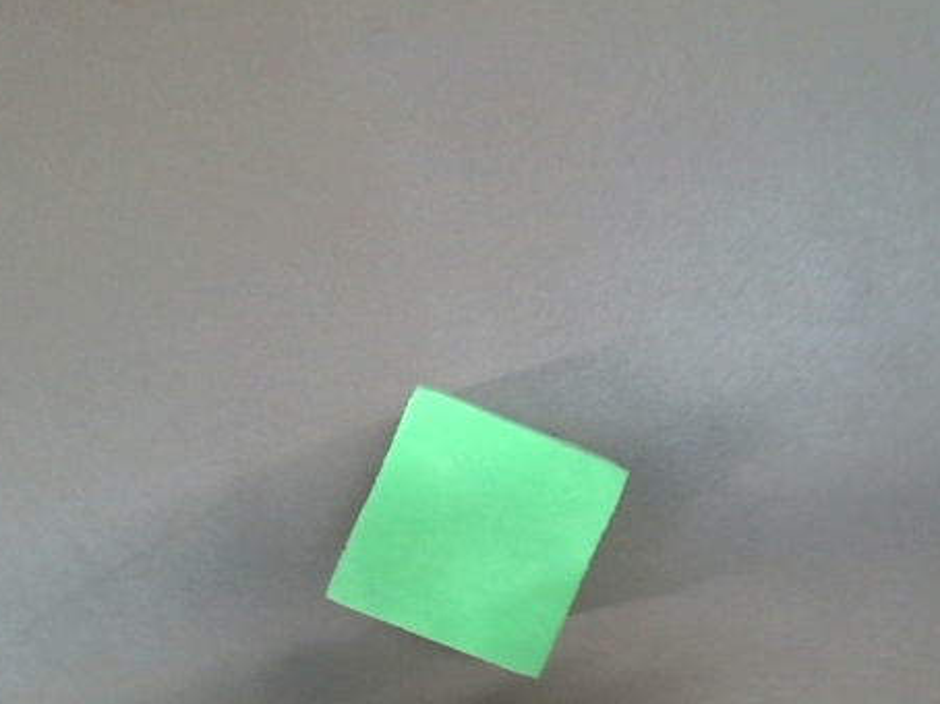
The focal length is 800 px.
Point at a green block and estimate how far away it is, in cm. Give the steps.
Location: (483, 518)
Opposite edges: (432, 639), (523, 427)
Apparent size = sqrt((523 - 432)^2 + (639 - 427)^2) = 231 px
Actual size ≈ 5.9 cm
Distance from the camera = focal length * actual size / apparent size = 800 * 5.9 / 231 = 20.4 cm
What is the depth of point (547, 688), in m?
0.27
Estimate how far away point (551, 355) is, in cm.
26.2
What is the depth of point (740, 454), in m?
0.26
